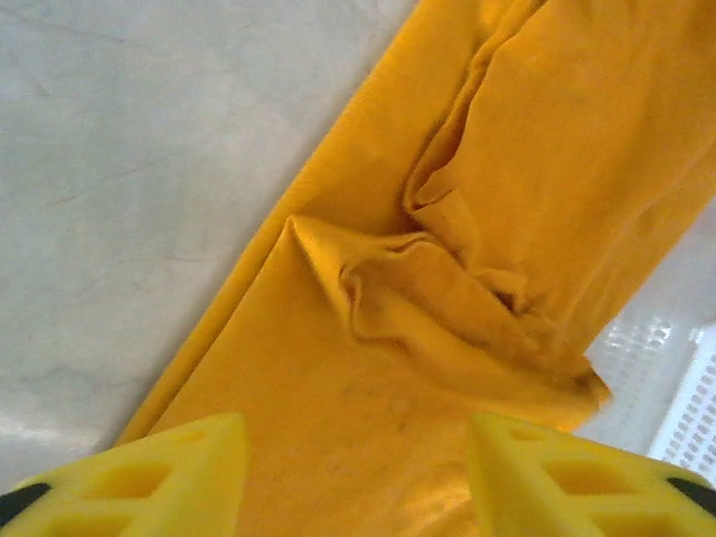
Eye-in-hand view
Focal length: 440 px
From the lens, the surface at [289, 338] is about one hundred forty-three millimetres away.
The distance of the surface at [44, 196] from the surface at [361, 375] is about one hundred twelve millimetres.
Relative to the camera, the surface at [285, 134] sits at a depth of one hundred twenty-two millimetres.
